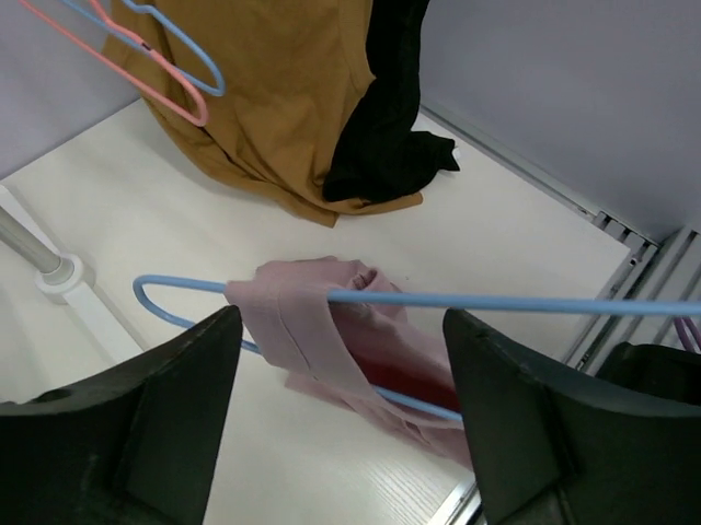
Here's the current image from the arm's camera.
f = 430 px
### is pixel <259, 128> closer than 400 mm to the camera
Return a boolean.
False

### More than 300 mm between the camera and the table seen at <165, 208>? Return a boolean.
True

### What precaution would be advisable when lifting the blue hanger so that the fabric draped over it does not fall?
Keep it level and move slowly.

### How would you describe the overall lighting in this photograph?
Rather dim, with soft shadows.

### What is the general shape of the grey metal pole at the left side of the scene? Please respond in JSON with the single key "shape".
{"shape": "cylindrical"}

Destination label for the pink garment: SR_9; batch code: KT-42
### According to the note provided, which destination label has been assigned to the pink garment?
SR_9

